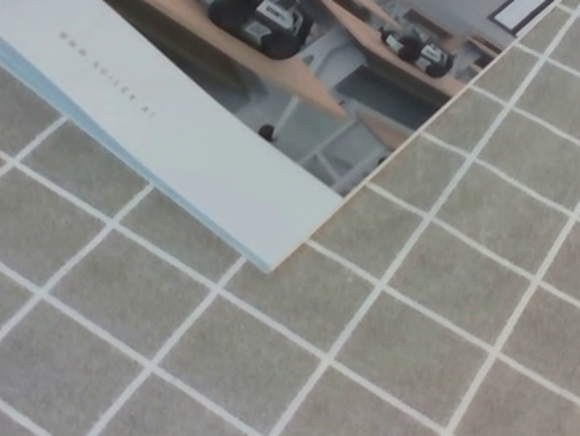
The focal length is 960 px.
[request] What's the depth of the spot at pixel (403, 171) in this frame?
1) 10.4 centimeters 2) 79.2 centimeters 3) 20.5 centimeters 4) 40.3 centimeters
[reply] 4) 40.3 centimeters
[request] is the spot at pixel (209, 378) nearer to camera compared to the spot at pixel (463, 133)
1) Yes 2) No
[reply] 1) Yes
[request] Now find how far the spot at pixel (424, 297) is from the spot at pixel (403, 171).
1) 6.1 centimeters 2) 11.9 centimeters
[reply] 1) 6.1 centimeters
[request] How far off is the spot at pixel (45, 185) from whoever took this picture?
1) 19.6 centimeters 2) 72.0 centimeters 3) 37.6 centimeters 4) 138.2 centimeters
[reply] 3) 37.6 centimeters
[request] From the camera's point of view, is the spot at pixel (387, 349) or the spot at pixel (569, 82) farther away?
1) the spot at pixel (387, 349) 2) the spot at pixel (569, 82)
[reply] 2) the spot at pixel (569, 82)
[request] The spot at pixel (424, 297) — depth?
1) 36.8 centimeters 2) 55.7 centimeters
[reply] 1) 36.8 centimeters
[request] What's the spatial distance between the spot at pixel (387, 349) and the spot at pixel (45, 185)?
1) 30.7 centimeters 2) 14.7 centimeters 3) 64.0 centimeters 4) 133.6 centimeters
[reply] 2) 14.7 centimeters
